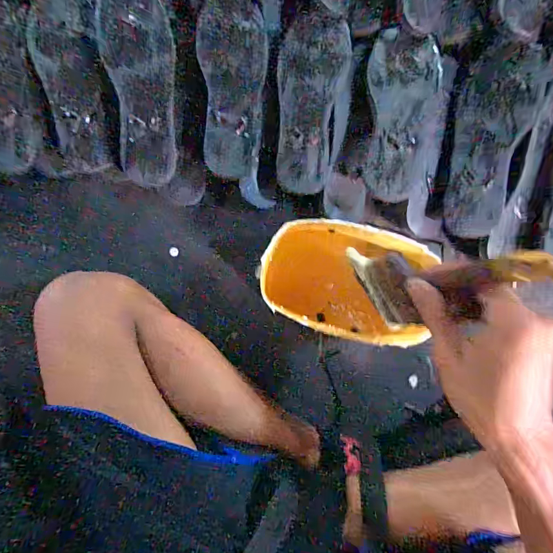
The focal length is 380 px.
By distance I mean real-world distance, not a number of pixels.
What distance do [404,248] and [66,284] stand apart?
37.6 cm

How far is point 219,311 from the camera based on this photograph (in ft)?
1.626

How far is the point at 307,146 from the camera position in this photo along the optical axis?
1.546 feet

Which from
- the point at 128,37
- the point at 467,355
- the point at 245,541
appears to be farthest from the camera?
the point at 128,37

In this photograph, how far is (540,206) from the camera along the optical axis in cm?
48.7

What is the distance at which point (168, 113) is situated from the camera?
46.5cm

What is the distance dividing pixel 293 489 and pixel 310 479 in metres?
0.021

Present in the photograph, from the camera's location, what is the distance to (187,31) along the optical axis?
477mm

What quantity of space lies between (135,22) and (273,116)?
0.710 feet

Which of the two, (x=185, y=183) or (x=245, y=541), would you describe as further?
(x=185, y=183)

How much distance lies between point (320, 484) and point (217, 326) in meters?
0.213

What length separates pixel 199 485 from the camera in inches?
15.67

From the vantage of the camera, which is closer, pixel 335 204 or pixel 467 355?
pixel 467 355

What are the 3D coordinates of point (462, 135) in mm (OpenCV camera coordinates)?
(238, -182, 491)

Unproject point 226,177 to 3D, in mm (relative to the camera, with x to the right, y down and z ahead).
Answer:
(-65, -130, 489)

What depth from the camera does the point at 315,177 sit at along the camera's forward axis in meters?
0.481

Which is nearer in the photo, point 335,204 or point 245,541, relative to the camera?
point 245,541

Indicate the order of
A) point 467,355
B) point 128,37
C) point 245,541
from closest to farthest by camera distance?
point 467,355 < point 245,541 < point 128,37

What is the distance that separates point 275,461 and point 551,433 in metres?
0.264

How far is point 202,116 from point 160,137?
59 millimetres

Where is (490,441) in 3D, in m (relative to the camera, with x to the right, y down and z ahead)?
(0.155, 0.119, 0.289)

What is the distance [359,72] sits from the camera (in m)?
0.485

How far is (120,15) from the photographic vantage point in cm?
46.8
